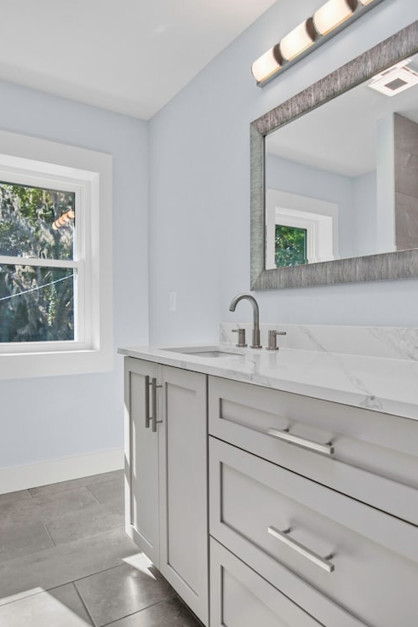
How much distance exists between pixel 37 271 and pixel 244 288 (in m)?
1.52

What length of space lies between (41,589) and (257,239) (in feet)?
5.48

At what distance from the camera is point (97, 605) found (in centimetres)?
160

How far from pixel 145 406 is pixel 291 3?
5.87 ft

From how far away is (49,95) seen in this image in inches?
111

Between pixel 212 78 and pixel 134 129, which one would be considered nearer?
pixel 212 78

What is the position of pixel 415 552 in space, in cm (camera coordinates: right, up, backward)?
(35, -40, -73)

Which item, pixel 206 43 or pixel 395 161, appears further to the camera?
pixel 206 43

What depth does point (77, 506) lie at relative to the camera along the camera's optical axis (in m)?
2.46

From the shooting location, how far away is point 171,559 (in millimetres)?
1547

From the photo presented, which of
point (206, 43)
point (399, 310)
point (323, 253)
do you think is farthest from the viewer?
point (206, 43)

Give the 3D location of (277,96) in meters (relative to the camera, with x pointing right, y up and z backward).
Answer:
(0.30, 0.95, -1.93)

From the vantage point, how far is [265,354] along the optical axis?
5.44ft

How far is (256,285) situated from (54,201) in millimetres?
1717

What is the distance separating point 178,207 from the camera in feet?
9.16

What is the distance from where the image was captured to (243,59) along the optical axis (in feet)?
7.16

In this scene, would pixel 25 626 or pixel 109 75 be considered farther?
pixel 109 75

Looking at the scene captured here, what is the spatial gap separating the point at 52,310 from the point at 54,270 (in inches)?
10.6

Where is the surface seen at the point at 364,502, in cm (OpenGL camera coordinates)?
(30, -36, -82)

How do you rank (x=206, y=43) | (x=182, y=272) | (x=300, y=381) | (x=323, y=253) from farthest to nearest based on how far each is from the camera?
(x=182, y=272) > (x=206, y=43) > (x=323, y=253) > (x=300, y=381)

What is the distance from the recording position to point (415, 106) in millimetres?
1363

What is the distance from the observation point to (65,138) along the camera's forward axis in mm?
2882

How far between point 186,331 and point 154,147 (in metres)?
1.36
